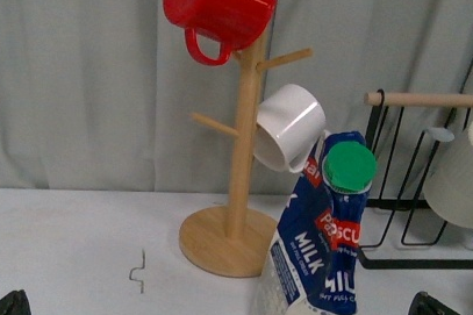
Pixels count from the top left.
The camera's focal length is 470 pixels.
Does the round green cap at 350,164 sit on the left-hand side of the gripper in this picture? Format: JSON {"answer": false}
